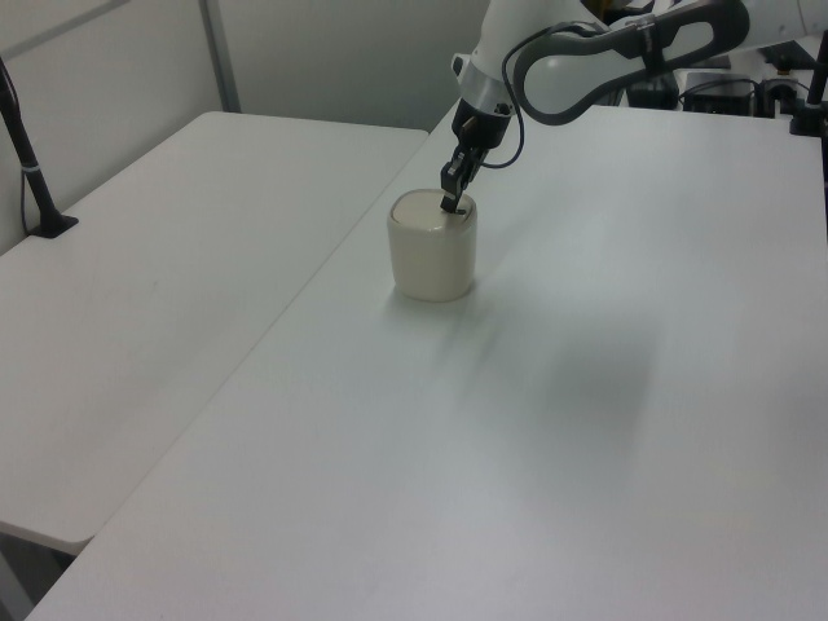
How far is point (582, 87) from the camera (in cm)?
89.4
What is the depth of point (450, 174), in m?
1.092
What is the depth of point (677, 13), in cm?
84.3
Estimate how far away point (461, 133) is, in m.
1.083
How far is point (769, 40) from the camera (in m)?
0.859
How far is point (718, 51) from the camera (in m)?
0.845
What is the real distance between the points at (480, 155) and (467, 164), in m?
0.035
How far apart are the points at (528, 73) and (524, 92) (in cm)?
2.3
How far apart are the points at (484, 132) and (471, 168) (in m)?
0.068
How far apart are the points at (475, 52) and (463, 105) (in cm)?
7.3
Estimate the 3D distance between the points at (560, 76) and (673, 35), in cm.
12.5
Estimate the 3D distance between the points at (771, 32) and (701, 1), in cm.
8.6
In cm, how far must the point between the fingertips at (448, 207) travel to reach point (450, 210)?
1.1
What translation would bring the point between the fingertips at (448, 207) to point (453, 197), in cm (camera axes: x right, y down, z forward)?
0.6, -1.1, -3.0
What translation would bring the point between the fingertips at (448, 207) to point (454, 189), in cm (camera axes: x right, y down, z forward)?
0.6, -1.7, -7.0
